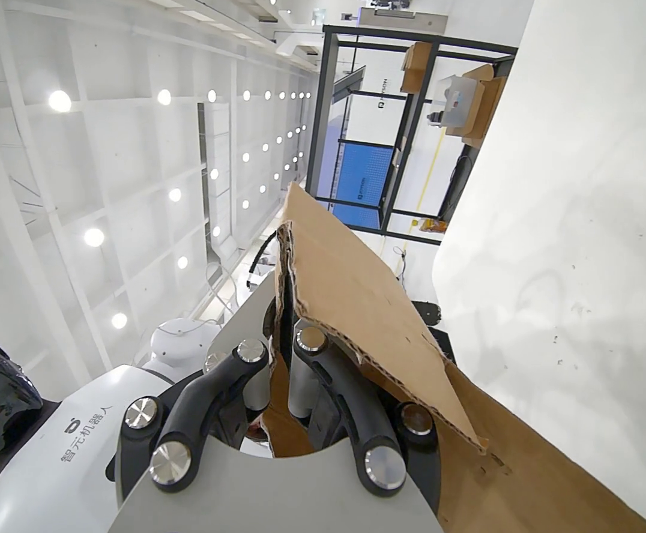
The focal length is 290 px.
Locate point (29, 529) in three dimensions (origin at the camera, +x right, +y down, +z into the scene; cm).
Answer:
(-32.0, 29.1, 24.3)

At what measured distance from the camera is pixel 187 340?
53.0cm

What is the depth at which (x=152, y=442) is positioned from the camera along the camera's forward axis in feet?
0.21

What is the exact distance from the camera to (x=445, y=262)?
581 mm

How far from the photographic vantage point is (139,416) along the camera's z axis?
0.07 metres

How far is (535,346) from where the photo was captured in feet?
0.95

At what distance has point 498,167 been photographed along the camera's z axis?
0.43 metres

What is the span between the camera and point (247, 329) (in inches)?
3.92

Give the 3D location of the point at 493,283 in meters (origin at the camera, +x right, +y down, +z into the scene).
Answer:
(0.216, 0.024, 0.393)

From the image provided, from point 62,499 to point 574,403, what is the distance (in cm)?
50.9

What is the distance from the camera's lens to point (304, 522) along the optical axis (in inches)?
2.35

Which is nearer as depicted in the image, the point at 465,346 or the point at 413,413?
the point at 413,413

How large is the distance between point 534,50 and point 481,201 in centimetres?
20.4

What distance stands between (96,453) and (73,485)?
0.123 ft

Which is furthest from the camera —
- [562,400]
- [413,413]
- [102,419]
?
[102,419]

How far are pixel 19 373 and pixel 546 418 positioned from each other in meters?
0.72

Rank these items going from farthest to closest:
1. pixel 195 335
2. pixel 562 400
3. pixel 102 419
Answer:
pixel 195 335 → pixel 102 419 → pixel 562 400

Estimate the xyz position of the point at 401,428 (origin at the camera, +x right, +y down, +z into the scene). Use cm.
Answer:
(2.0, 4.3, 7.6)

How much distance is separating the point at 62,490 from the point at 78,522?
40mm

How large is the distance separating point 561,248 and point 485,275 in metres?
0.14

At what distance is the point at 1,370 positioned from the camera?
37.5cm

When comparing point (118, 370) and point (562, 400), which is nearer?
point (562, 400)
